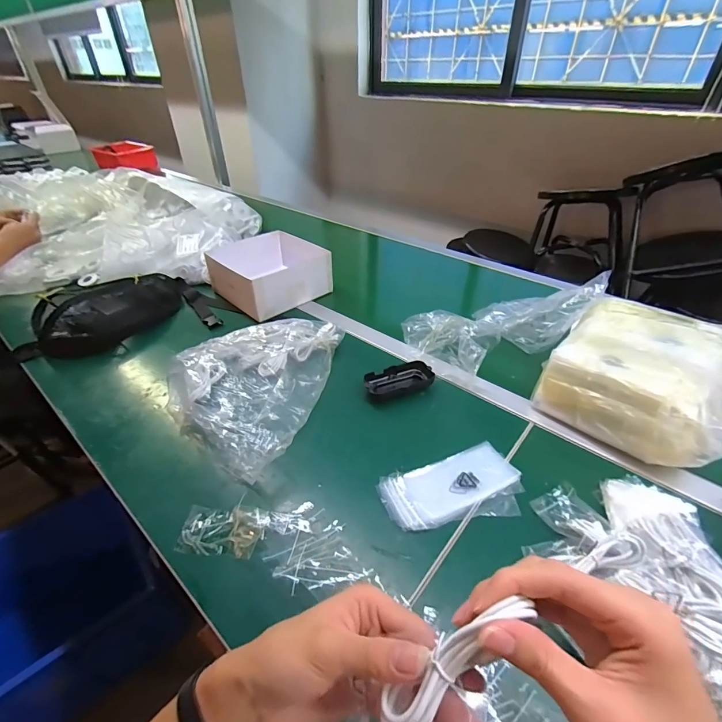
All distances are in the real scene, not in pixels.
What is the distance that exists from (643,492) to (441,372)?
0.302 m

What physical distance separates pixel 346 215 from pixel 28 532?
2094mm

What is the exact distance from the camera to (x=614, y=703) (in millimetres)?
160

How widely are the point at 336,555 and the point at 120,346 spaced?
61.4 cm

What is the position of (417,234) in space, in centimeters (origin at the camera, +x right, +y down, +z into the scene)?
(35.4, -79.6, 239.4)

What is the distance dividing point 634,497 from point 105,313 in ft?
2.934

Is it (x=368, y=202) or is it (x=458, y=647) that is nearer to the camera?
(x=458, y=647)

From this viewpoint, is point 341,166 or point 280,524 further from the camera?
point 341,166

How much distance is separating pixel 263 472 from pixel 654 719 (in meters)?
0.406

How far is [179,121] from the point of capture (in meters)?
2.220

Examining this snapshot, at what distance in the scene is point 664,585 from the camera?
35.2 cm

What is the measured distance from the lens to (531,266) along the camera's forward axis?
1518 millimetres

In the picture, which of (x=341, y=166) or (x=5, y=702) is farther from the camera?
(x=341, y=166)

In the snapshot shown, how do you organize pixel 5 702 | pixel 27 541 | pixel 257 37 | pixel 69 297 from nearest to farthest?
pixel 69 297
pixel 5 702
pixel 27 541
pixel 257 37

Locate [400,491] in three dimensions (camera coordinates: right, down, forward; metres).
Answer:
(0.048, 0.161, 0.467)

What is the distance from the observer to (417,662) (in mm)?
191

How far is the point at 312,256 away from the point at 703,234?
1.367m

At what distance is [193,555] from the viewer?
1.361 feet

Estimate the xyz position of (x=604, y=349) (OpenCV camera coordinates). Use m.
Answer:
(0.330, -0.016, 0.516)

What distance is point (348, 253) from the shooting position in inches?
98.13

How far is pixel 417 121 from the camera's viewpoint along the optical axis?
2.023 metres

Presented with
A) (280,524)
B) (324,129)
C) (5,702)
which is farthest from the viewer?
(324,129)

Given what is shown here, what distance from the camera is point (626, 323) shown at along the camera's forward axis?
538 mm
